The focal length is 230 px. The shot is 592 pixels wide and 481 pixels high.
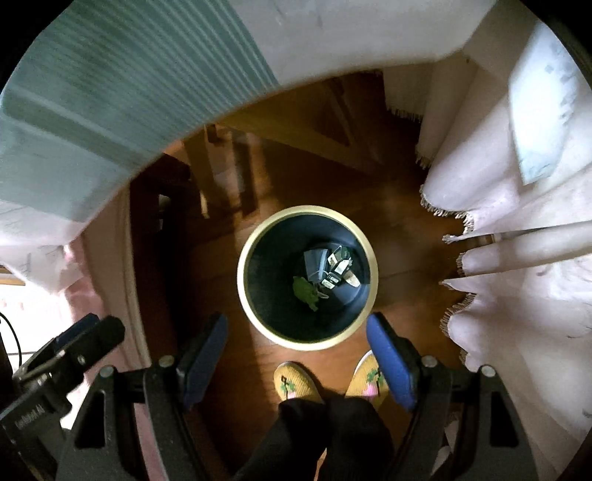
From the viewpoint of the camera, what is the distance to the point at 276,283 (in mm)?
508

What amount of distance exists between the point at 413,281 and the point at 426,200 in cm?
20.1

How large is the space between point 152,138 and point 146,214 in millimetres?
623

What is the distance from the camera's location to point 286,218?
387mm

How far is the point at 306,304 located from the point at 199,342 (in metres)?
0.501

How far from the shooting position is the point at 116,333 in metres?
0.094

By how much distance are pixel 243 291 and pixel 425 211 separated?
1.533 ft

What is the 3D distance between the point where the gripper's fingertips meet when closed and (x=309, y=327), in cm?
35.7

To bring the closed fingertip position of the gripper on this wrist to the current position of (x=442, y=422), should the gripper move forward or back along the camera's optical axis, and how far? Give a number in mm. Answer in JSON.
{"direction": "back", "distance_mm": 86}

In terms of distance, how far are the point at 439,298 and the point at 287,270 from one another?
15.63 inches

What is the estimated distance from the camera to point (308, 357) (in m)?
0.593

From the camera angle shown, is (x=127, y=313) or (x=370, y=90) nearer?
(x=127, y=313)

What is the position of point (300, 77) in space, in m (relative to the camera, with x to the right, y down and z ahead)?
(0.002, -0.089, 0.088)

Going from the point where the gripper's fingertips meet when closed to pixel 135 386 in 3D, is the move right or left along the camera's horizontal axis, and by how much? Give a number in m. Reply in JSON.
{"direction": "left", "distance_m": 0.065}

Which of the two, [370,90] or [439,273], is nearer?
[439,273]

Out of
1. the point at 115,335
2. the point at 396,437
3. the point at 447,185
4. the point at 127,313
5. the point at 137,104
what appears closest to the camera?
the point at 137,104

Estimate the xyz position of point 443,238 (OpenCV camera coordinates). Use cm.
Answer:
(36.7, -3.9, 48.0)

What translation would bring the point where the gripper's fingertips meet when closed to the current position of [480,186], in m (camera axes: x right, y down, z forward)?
(0.274, -0.139, 0.116)

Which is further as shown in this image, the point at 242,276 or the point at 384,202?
the point at 384,202

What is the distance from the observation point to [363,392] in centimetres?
48.5

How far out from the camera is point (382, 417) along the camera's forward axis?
50.3 centimetres

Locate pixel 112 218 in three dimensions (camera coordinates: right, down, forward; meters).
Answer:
(-0.463, -0.090, 0.424)

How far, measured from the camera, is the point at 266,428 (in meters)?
0.617

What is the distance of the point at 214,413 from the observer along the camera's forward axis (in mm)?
677

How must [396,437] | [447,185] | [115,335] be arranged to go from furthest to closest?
1. [396,437]
2. [447,185]
3. [115,335]

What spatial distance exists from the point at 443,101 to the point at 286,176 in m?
0.479

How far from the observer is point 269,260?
0.467m
